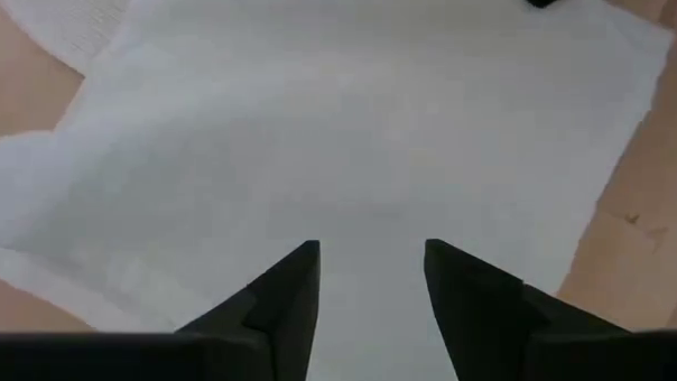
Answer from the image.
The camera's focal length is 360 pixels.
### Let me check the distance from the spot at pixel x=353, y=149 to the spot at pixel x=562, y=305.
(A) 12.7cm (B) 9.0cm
(A)

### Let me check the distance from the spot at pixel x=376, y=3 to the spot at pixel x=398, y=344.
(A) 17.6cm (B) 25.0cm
(A)

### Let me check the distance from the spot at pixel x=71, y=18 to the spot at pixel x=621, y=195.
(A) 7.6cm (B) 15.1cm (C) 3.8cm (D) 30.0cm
(D)

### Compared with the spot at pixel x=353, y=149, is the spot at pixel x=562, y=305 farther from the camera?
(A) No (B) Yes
(A)

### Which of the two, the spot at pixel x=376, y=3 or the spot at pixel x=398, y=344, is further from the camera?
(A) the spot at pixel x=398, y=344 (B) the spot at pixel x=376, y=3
(B)

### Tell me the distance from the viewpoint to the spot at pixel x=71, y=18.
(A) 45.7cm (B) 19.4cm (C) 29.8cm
(B)

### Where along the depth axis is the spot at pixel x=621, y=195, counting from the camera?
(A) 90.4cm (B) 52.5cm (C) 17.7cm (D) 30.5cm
(C)

